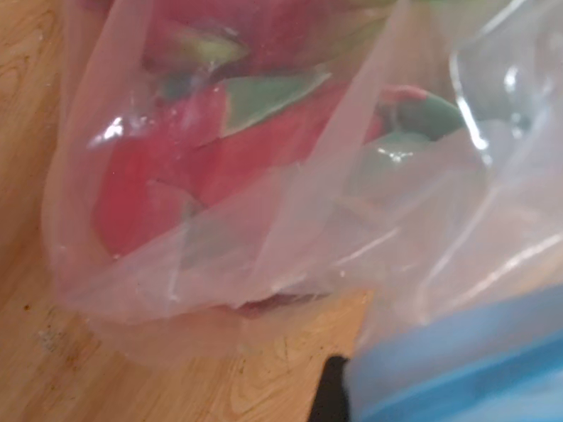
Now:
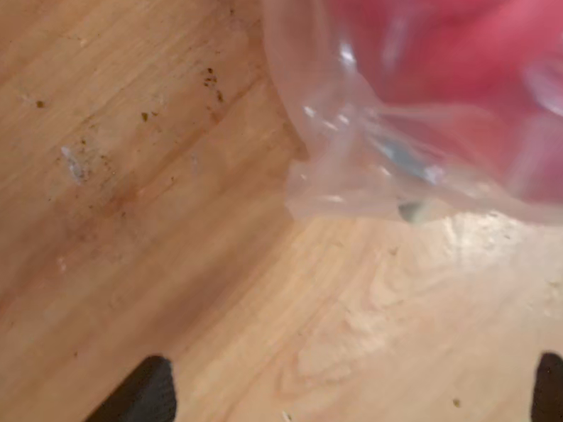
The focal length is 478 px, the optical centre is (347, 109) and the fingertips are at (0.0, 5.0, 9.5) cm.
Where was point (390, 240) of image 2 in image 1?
[237, 363]
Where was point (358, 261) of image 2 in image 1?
[218, 381]
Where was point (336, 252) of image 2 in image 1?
[202, 376]
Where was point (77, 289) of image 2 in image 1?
[53, 421]
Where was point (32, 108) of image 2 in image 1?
[22, 311]
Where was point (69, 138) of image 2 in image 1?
[42, 325]
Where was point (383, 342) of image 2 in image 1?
out of view
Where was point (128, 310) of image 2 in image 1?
out of view
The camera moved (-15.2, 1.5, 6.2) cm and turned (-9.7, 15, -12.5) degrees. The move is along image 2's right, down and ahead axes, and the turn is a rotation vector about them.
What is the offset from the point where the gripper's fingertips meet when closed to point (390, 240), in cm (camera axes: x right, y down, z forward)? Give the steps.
Match in image 1: (237, 363)
Lens distortion: small
Corrected for the turn = (237, 363) rotated by (9.7, -15, 12.5) degrees = (59, 245)
Disparity in x = 59 - 390 = -331 px
Pixels from centre = 59 - 347 = -288 px
Depth = (focal length * move right - pixels from centre * move ahead) / disparity = (478 * (-15.2) - (-288) * 6.2) / (-331) = (-7265.6 - (-1785.6)) / (-331) = -5480 / (-331) = 16.6 cm
Right of the camera ~ 1.5 cm
Down from the camera ~ 4.3 cm
From the fingertips = (right, down, depth) - fingertips = (1.5, 4.3, 16.6) - (0.0, 5.0, 9.5) = (1.5, -0.7, 7.1) cm
If I closed now, would that point be between the fingertips? no
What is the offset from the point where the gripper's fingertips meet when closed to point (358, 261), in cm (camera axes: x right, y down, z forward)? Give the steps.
Match in image 1: (218, 381)
Lens distortion: small
Corrected for the turn = (218, 381) rotated by (9.7, -15, 12.5) degrees = (34, 260)
Disparity in x = 34 - 358 = -324 px
Pixels from centre = 34 - 347 = -313 px
Depth = (focal length * move right - pixels from centre * move ahead) / disparity = (478 * (-15.2) - (-313) * 6.2) / (-324) = (-7265.6 - (-1940.6)) / (-324) = -5325 / (-324) = 16.4 cm
Right of the camera ~ 0.4 cm
Down from the camera ~ 4.9 cm
From the fingertips = (right, down, depth) - fingertips = (0.4, 4.9, 16.4) - (0.0, 5.0, 9.5) = (0.4, -0.1, 6.9) cm
If I closed now, would that point be between the fingertips? no
